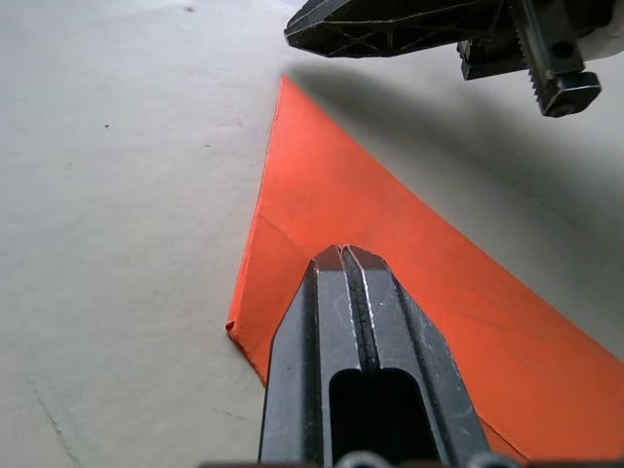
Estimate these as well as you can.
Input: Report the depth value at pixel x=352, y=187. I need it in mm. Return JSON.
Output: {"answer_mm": 123}
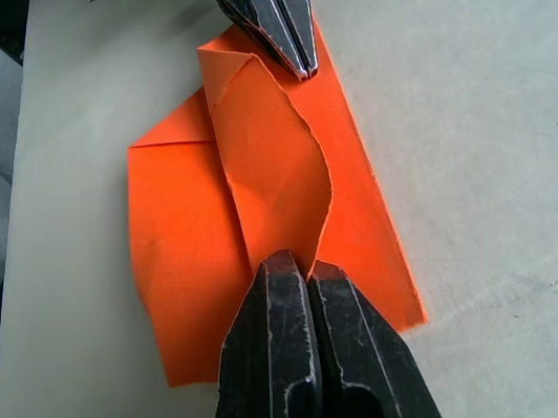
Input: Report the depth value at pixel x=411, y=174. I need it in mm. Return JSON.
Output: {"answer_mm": 108}
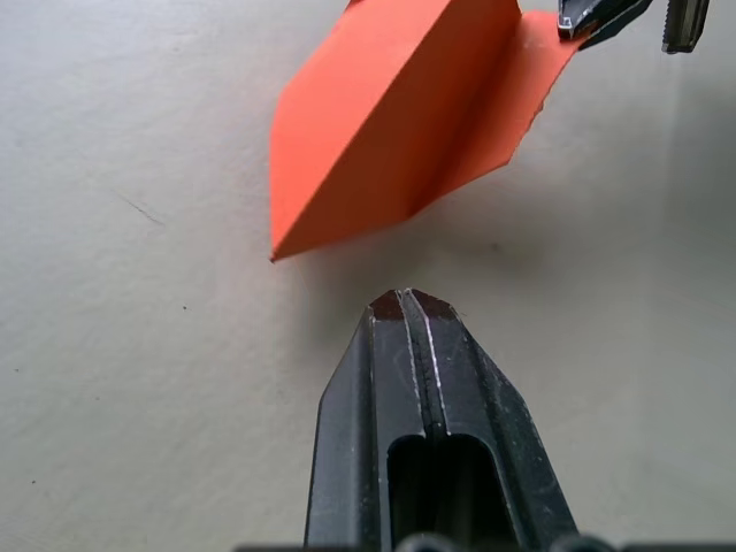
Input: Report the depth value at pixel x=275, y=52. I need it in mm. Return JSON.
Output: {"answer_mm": 202}
